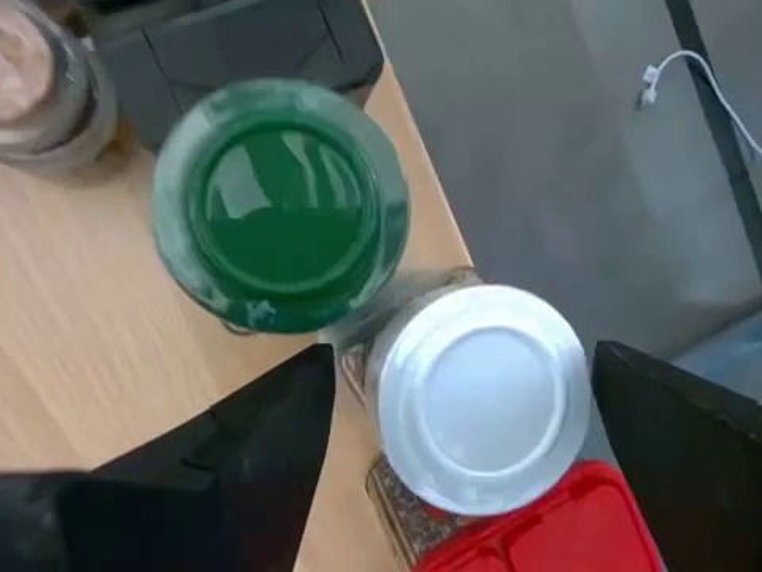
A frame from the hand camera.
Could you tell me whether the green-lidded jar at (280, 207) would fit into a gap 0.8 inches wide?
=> No.
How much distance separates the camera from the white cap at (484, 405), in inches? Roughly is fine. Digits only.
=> 4
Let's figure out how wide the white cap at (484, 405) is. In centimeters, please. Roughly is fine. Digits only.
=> 4
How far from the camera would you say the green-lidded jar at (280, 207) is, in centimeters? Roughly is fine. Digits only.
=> 9
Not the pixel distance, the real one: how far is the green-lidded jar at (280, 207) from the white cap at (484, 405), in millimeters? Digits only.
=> 54
